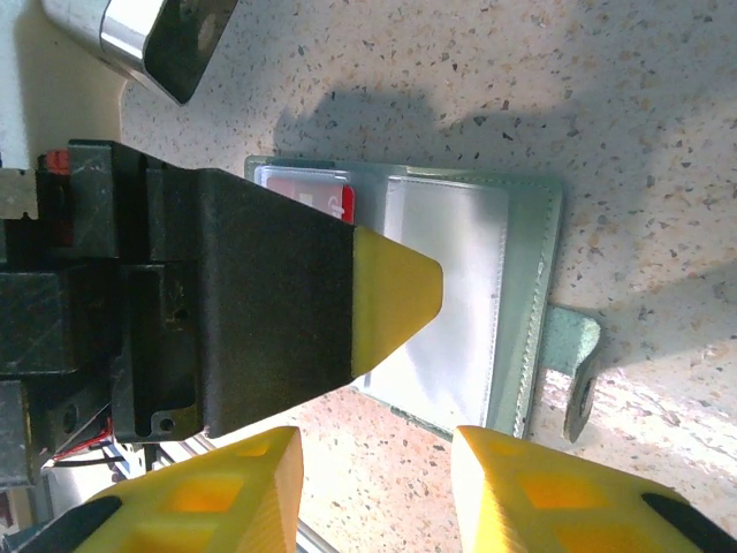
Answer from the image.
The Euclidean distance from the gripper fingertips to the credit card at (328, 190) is 4.8 in.
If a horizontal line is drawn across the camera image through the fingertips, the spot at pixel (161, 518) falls below it.
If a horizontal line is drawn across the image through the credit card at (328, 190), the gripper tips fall below it.
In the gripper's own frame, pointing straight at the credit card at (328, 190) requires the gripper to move up.
